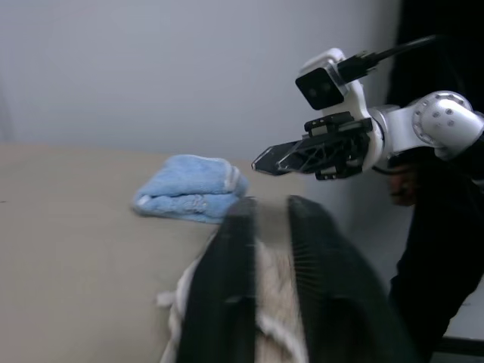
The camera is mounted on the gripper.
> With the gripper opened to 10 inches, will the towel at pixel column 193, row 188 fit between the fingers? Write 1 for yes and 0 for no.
1
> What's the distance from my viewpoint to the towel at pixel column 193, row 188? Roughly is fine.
17 inches
